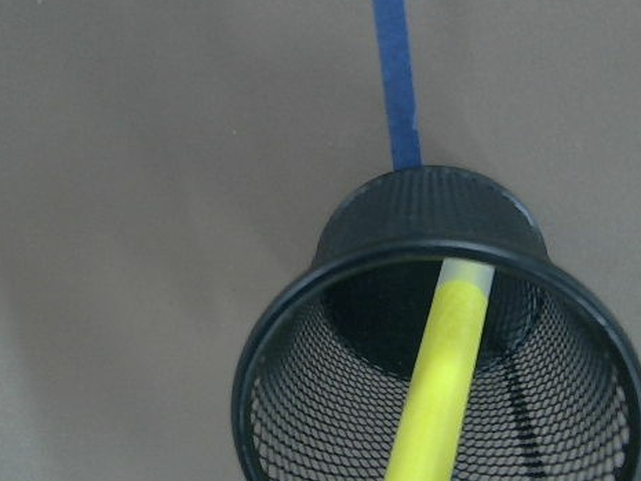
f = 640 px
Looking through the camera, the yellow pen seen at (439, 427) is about one hundred fifty-three millimetres away.
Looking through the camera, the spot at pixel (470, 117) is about two hundred eleven millimetres away.
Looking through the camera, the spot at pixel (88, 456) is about two hundred sixty-nine millimetres away.
